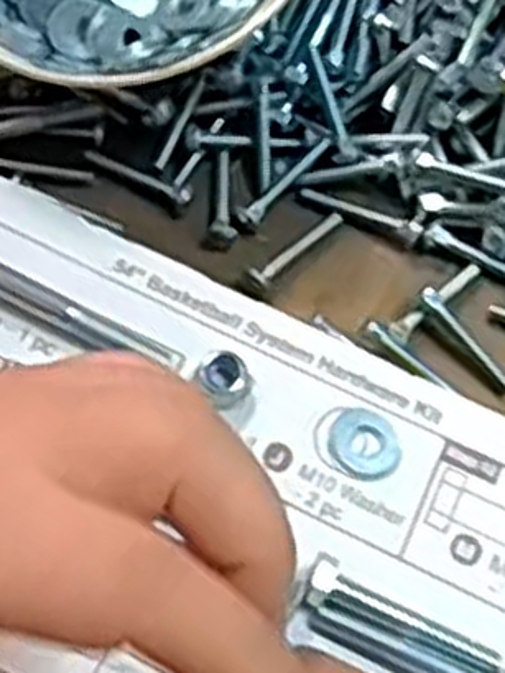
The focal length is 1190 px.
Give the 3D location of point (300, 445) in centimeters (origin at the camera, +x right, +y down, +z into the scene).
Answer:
(1.4, 3.2, 37.0)

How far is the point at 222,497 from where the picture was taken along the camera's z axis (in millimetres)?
206

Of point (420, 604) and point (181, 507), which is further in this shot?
point (420, 604)

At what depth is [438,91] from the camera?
16.32 inches

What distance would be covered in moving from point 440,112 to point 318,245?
6.3 cm

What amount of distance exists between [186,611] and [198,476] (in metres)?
0.024

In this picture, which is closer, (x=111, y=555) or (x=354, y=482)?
(x=111, y=555)

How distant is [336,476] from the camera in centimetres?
36.7

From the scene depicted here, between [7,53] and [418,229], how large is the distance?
15.1cm

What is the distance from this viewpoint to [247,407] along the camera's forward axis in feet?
1.227

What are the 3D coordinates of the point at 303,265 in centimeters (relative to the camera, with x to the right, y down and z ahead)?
(1.7, -2.5, 41.3)

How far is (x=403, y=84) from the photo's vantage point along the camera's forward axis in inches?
16.56

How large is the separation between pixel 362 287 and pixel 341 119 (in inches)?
2.35

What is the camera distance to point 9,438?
20.3 cm

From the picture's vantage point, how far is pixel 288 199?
1.395ft

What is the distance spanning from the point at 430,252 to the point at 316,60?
0.078m

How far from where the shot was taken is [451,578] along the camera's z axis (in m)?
0.360

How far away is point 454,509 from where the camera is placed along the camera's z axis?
368 mm

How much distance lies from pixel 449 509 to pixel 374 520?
0.023m

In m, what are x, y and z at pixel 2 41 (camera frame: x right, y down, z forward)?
(-0.082, -0.096, 0.379)
